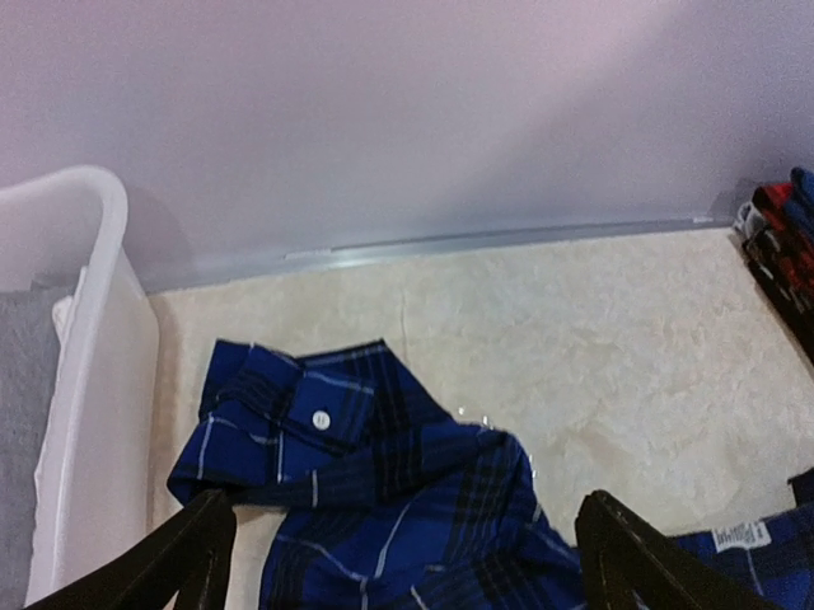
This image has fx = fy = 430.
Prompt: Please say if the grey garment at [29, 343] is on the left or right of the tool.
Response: Left.

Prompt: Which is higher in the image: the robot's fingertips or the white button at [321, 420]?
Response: The white button at [321, 420].

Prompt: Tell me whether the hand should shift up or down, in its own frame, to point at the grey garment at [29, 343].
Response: Down.

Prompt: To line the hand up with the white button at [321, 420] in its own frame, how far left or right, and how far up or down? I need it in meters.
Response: Left: 0.06 m, down: 0.11 m.

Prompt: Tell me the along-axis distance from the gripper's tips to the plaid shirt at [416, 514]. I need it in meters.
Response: Approximately 0.09 m.

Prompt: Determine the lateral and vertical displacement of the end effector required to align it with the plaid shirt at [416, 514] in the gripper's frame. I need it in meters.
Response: Right: 0.01 m, down: 0.12 m.

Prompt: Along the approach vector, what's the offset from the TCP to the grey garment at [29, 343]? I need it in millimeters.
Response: Approximately 145 mm.

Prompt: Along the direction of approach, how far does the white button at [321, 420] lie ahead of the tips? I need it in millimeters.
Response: Approximately 165 mm.

